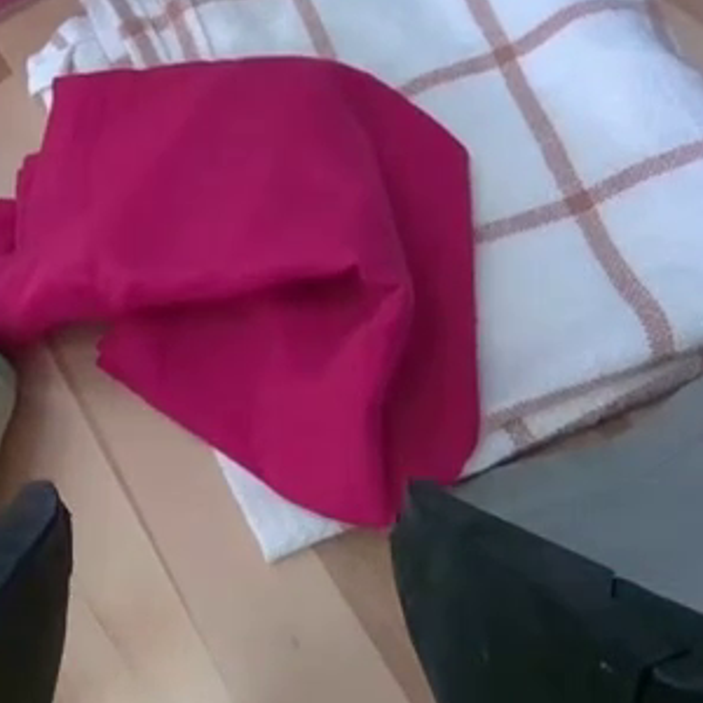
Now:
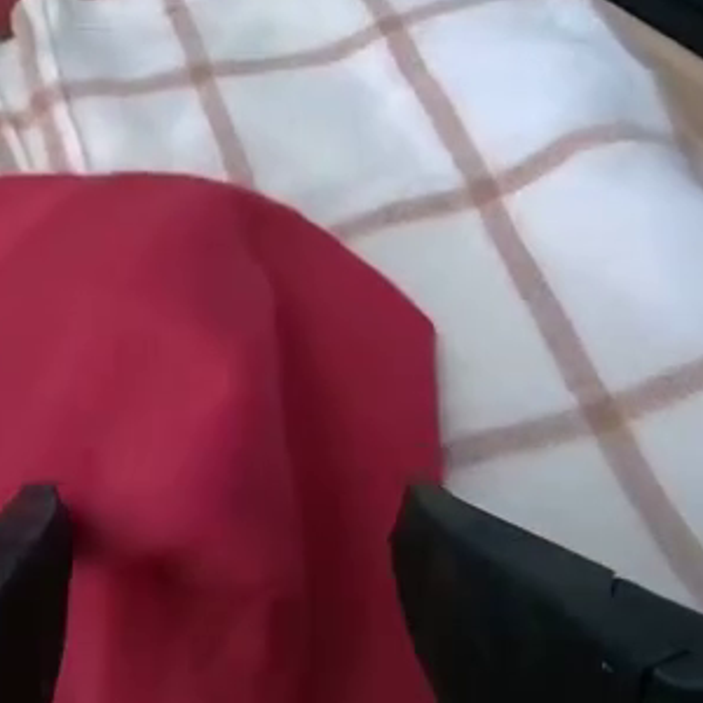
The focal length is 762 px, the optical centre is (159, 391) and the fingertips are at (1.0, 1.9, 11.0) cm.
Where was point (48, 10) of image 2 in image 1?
out of view
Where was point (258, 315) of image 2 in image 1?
[364, 150]
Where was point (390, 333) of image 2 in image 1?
[440, 158]
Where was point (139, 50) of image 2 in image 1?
out of view
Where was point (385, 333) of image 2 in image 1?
[437, 158]
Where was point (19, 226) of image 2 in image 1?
[173, 104]
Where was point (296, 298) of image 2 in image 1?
[381, 137]
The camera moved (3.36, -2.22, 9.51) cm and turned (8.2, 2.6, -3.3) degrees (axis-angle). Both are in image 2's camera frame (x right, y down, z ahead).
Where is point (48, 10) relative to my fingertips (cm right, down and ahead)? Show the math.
Match in image 1: out of view, so can't triangulate
Depth by eye ≈ 23.4 cm
Right of the camera = (x − centre x) × depth ÷ focal length = (48 − 159) × 23.4 ÷ 762 = -3.4 cm
Down from the camera = (y − centre y) × depth ÷ focal length = (10 − 391) × 23.4 ÷ 762 = -11.7 cm
Offset = (right, down, depth) − fingertips = (-3.4, -11.7, 23.4) − (1.0, 1.9, 11.0) = (-4.4, -13.6, 12.4) cm
Between the fingers? no
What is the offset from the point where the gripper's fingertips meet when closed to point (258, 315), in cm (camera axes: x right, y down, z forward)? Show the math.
Match in image 1: (364, 150)
Lens distortion: small
Corrected for the turn = (364, 150) rotated by (-8.2, -2.6, 3.3) degrees = (331, 278)
Parallax in x = 331 − 258 = 73 px
Pixels from centre = 331 − 159 = 172 px
Depth = (focal length × move right − pixels from centre × move ahead) ÷ parallax = (762 × 3.36 − 172 × 9.51) ÷ 73 = (2560.32 − 1635.72) ÷ 73 = 924.6 ÷ 73 = 12.7 cm
Right of the camera = (x − centre x) × depth ÷ focal length = (258 − 159) × 12.7 ÷ 762 = 1.6 cm
Down from the camera = (y − centre y) × depth ÷ focal length = (315 − 391) × 12.7 ÷ 762 = -1.3 cm
Offset = (right, down, depth) − fingertips = (1.6, -1.3, 12.7) − (1.0, 1.9, 11.0) = (0.6, -3.2, 1.7) cm
Between the fingers? no
